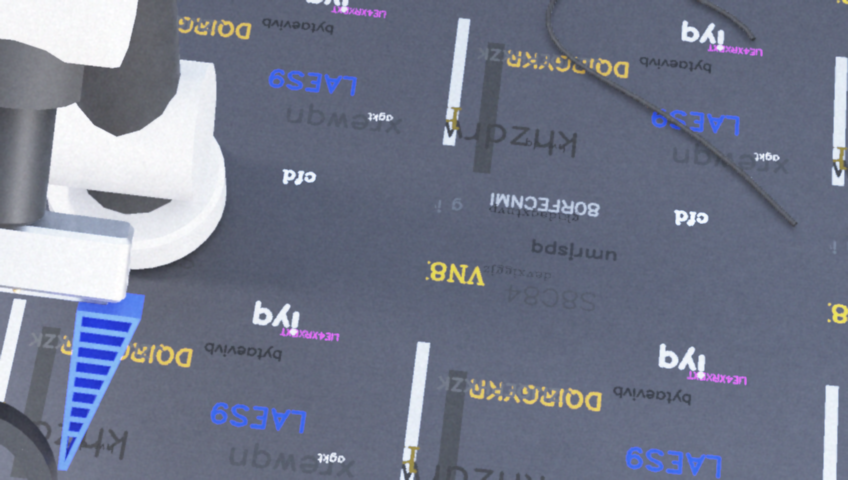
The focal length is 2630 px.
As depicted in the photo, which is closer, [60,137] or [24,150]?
[24,150]

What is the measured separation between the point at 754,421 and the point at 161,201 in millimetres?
460

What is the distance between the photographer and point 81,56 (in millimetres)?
1382

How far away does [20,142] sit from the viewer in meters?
1.404

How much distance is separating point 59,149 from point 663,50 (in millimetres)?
500

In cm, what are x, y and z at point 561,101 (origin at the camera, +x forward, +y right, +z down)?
(204.1, 10.7, -10.7)

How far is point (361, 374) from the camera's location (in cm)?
190.6

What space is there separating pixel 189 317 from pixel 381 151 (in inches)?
8.05

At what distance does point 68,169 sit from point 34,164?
46.1 centimetres

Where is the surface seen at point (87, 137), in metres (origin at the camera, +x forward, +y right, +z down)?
(1.857, -0.237, -0.072)

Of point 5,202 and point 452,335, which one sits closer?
point 5,202

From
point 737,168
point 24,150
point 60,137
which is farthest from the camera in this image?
point 737,168

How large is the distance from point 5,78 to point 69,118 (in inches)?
18.78

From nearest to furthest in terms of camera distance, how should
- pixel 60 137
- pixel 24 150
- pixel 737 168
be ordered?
pixel 24 150 < pixel 60 137 < pixel 737 168

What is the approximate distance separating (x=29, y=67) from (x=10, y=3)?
40 millimetres

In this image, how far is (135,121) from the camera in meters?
1.844

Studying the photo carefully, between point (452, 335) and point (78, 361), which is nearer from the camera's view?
point (78, 361)

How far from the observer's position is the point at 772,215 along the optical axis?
1.989 metres

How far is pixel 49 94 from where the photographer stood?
1391mm

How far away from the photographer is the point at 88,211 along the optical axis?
6.346 feet

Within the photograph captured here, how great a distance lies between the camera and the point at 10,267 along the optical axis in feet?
4.698

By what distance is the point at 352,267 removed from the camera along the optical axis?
1.955 m

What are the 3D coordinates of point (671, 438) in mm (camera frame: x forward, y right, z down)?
(1884, 177, 142)
